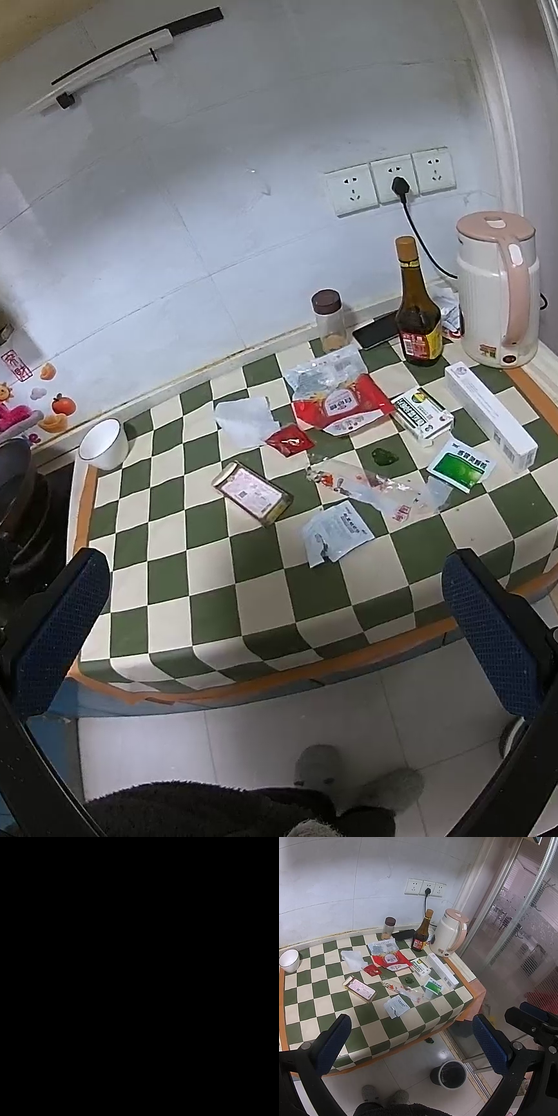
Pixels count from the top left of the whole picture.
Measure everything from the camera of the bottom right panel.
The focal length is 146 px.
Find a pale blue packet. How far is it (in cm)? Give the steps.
Pixel: (397, 1006)
Edge pixels: (389, 998), (401, 1014)
Size in pixels = √((401 − 389)² + (1014 − 998)²) = 20 px
Actual size ≈ 7.5 cm
Depth = focal length × actual size / size in pixels = 146 × 7.5 / 20 = 54.8 cm
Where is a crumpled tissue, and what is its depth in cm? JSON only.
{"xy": [352, 958], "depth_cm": 59.7}
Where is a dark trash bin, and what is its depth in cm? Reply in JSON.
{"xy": [449, 1074], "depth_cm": 94.0}
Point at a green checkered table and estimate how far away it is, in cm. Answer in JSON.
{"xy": [320, 1001], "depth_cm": 44.1}
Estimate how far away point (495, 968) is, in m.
0.77
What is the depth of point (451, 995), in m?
0.63
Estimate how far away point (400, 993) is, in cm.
56.8
